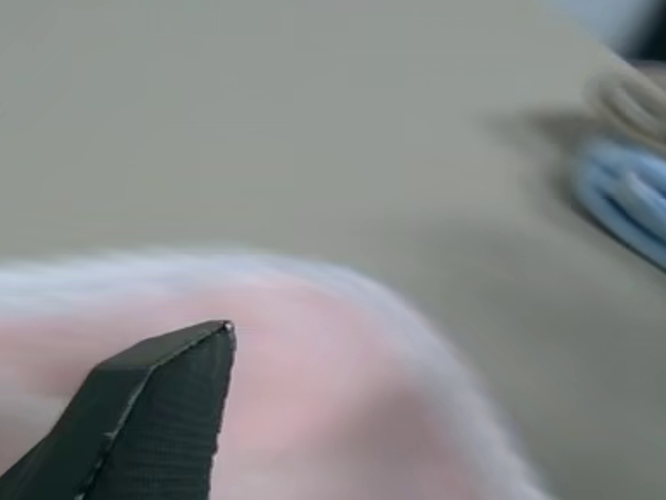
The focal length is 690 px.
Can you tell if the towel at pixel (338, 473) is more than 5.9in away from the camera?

yes

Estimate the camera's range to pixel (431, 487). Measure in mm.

194mm

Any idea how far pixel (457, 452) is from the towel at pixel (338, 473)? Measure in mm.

42mm

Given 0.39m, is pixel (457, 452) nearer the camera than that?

yes

